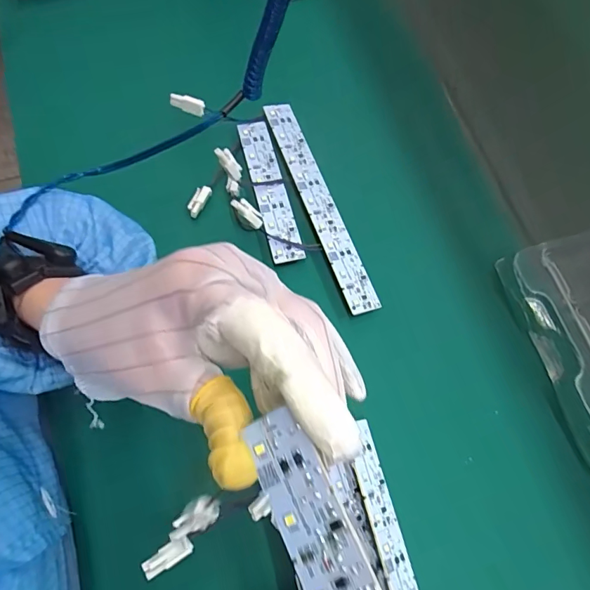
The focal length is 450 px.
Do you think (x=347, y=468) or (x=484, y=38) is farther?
(x=484, y=38)

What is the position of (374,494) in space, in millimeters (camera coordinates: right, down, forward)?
(49, 122, 274)

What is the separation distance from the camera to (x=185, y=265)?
0.159 metres

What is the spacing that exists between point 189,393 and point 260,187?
0.221 metres

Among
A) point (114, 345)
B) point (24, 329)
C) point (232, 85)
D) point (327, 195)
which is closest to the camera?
point (114, 345)

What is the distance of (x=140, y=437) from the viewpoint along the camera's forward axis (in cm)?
30.6

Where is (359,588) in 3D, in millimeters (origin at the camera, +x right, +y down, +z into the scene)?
(19, 87, 132)

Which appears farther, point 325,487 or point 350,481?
point 350,481

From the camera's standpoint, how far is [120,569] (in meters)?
0.293

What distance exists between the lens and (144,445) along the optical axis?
12.05 inches

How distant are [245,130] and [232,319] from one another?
0.262 metres

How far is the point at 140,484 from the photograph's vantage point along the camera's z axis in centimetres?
30.3

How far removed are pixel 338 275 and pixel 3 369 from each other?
0.210 m

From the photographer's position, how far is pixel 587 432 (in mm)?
287

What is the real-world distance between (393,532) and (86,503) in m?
0.202

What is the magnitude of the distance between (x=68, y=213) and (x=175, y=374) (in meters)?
0.160

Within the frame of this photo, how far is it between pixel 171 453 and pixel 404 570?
164 millimetres

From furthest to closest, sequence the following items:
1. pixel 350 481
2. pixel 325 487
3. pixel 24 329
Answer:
pixel 350 481, pixel 24 329, pixel 325 487

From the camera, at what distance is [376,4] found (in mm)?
552

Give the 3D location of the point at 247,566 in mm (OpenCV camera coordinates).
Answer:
(-31, 177, 293)

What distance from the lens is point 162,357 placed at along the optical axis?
0.162 metres

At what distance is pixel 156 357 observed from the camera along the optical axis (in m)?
0.163

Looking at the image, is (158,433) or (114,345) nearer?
(114,345)
